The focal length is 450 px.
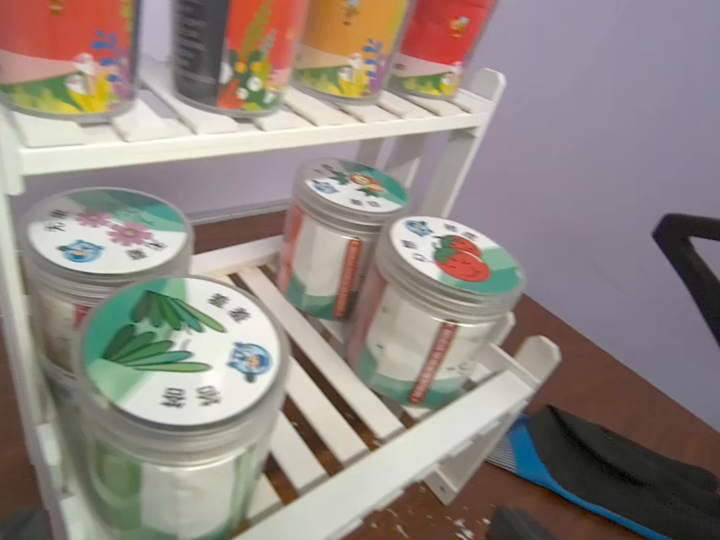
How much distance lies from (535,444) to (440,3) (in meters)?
0.384

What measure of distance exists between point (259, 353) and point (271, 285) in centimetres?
18.1

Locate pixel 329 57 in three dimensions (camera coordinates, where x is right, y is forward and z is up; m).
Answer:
(-0.017, 0.223, 0.097)

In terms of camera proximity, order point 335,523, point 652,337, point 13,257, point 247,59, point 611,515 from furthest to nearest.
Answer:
point 652,337 → point 611,515 → point 335,523 → point 247,59 → point 13,257

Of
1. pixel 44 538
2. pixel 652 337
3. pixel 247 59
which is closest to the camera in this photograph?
pixel 44 538

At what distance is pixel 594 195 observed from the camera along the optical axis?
0.691 metres

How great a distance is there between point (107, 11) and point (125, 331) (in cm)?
10.7

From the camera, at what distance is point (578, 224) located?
2.333 ft

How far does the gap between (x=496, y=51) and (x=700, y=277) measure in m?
0.541

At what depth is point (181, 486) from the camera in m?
0.153

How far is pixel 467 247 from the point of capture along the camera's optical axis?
0.283 m

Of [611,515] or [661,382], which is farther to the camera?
[661,382]

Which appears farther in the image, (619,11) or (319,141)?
(619,11)

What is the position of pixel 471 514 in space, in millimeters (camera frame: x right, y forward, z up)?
(86, 413, -192)

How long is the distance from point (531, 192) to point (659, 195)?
0.144m

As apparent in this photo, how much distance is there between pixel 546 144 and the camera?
2.354ft

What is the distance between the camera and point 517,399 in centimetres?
32.3

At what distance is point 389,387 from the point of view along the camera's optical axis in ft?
0.958

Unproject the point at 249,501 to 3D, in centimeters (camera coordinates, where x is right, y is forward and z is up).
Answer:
(-5.1, 19.7, -9.7)

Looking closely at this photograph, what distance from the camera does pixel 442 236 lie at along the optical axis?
285 millimetres

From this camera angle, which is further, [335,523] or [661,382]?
[661,382]

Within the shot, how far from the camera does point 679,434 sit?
595mm

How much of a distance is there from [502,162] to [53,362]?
699 millimetres
